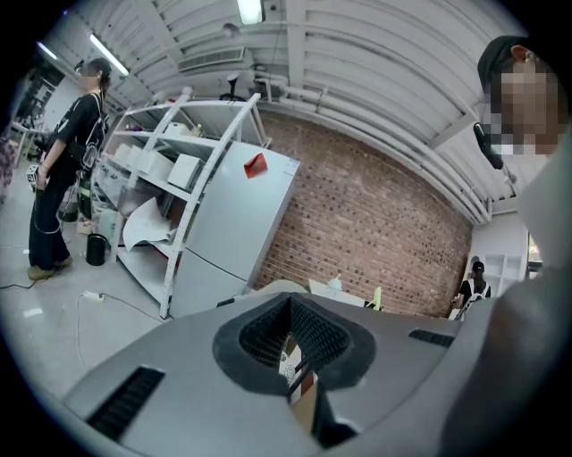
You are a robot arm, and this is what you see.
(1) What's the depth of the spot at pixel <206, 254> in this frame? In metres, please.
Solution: 0.805 metres
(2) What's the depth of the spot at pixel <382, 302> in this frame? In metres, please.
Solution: 1.332 metres
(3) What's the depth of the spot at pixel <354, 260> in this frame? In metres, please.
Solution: 1.382 metres
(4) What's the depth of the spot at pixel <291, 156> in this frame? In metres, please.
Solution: 1.483 metres
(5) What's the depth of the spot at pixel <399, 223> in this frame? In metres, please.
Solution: 1.394 metres
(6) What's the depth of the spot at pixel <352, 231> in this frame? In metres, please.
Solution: 1.404 metres
